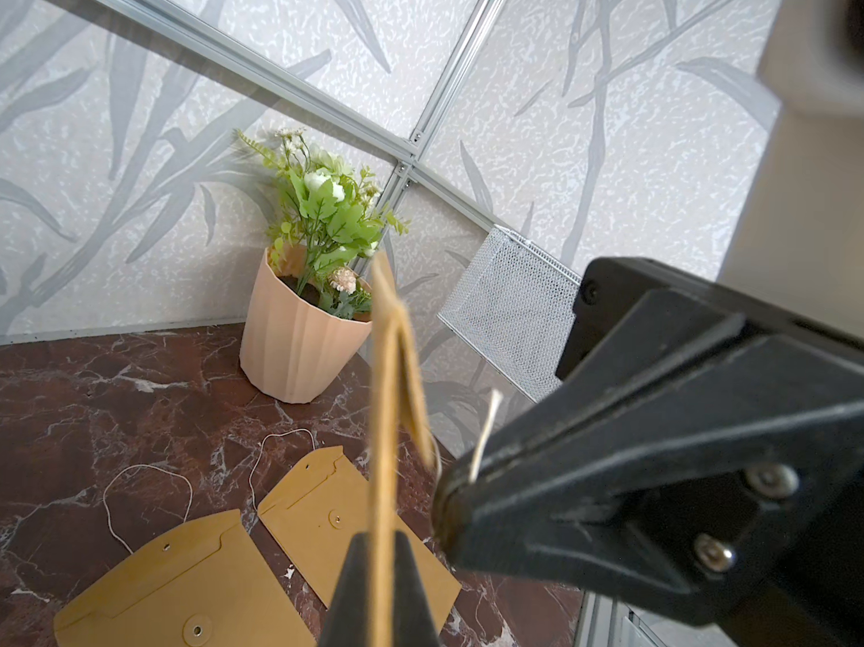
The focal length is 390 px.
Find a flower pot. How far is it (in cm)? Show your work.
Pixel: (299, 343)
Edges: (248, 310), (338, 372)
Apparent size = sqrt((338 - 248)^2 + (372 - 310)^2) = 109 px
True size ≈ 16.1 cm
Distance from the camera = focal length * true size / apparent size = 390 * 16.1 / 109 = 57.6 cm
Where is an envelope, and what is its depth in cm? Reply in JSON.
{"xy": [192, 611], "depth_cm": 35.5}
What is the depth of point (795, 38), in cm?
6.7
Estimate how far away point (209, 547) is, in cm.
40.1
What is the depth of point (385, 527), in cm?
7.5
